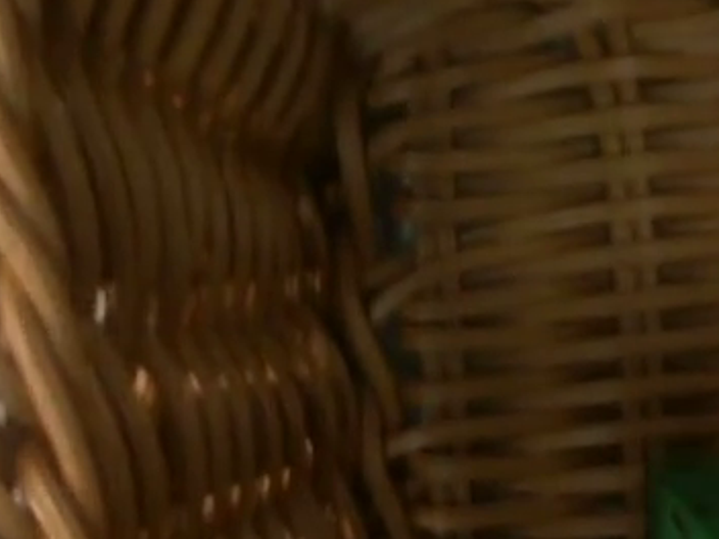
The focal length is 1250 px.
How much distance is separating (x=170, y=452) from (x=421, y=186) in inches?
2.07

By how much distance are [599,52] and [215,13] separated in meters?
0.049

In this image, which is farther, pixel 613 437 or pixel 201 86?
pixel 613 437

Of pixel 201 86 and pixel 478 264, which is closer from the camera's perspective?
pixel 201 86

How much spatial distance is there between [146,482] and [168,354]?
0.013m

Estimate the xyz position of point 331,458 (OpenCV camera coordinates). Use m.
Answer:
(-0.003, 0.022, 0.146)

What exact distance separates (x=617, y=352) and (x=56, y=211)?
7.3 cm

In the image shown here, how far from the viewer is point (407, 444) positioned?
152 mm

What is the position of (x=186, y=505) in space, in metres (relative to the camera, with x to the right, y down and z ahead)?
(-0.016, 0.022, 0.118)

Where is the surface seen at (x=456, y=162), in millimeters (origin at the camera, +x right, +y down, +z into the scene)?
(12, -13, 154)

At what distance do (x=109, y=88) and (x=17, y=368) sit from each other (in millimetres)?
28

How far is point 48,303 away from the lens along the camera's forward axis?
0.342ft

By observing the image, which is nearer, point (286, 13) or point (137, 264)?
point (137, 264)

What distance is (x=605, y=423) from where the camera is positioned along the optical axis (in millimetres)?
151

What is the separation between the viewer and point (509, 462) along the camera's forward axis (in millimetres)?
152

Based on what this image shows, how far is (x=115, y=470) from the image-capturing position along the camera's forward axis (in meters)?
0.108

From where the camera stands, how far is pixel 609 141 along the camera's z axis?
15.3 centimetres

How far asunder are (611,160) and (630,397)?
2.9cm

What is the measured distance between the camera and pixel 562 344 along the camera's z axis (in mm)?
152

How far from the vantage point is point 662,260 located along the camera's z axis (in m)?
0.152

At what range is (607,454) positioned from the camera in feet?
0.496
